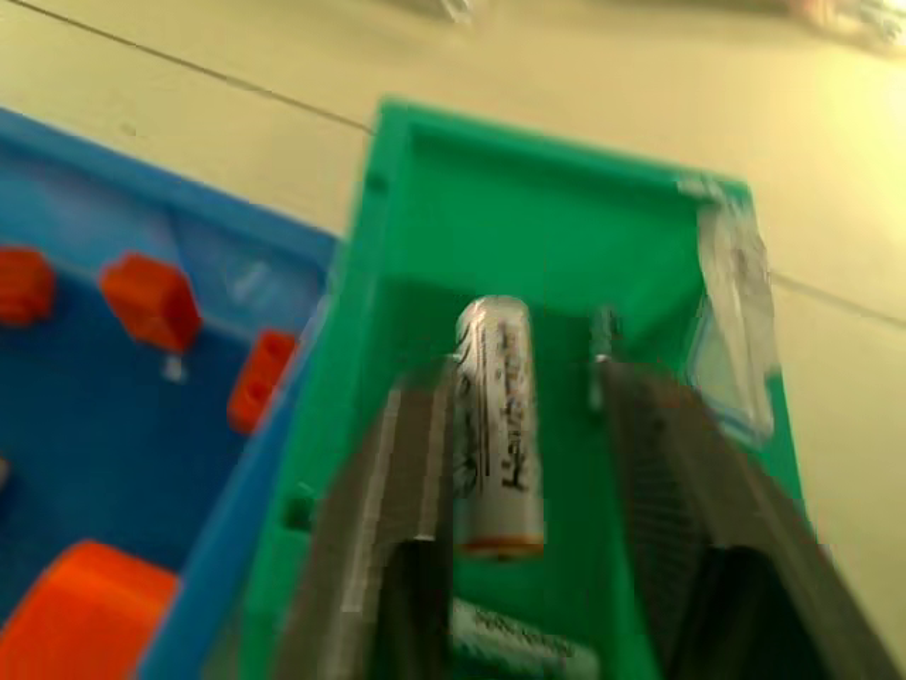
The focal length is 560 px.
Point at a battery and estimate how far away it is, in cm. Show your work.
Location: (497, 425)
Opposite edges: (497, 296), (499, 558)
Apparent size = √((499 - 497)² + (558 - 296)²) = 262 px
Physical size ≈ 5.1 cm
Distance from the camera = focal length · physical size / apparent size = 560 · 5.1 / 262 = 10.9 cm
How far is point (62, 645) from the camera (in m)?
0.121
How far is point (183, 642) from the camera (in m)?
0.111
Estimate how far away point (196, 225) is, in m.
0.167
